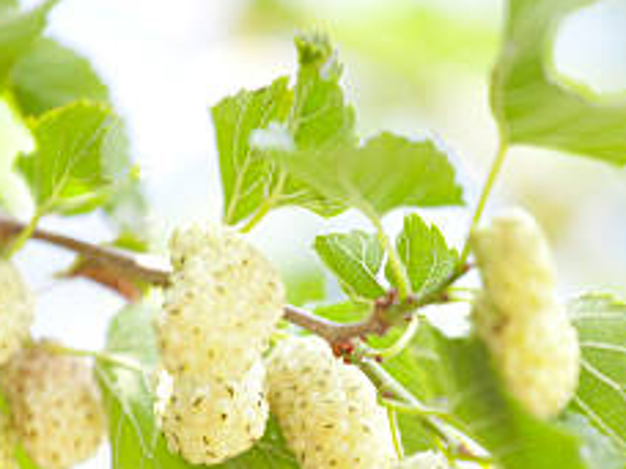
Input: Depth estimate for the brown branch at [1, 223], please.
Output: 29.9 centimeters
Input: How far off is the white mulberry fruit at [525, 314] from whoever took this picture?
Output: 24.2 centimeters
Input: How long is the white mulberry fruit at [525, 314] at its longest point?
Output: 2.2 centimeters
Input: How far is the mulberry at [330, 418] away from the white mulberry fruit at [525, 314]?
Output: 3.3 centimeters
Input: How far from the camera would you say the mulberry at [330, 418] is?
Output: 26.5 centimeters
